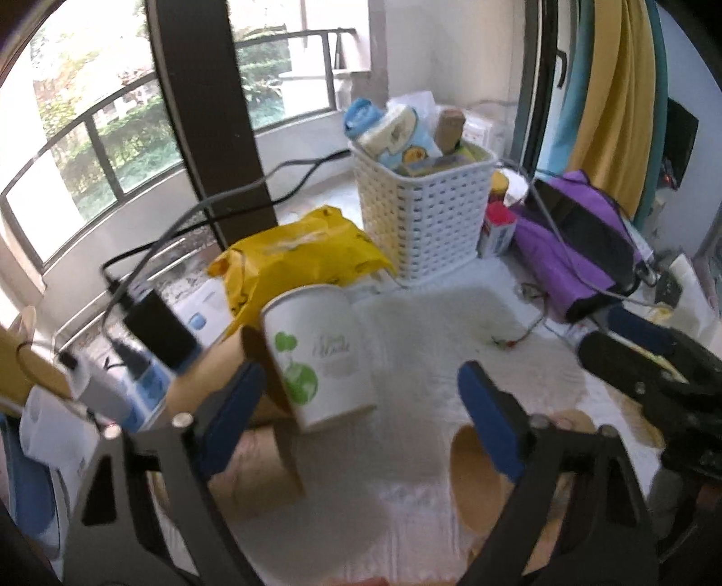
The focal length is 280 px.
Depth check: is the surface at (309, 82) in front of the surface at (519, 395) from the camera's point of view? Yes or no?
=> no
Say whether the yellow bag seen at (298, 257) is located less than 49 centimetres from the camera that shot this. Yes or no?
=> yes
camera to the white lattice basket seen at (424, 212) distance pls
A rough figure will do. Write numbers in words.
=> nineteen centimetres
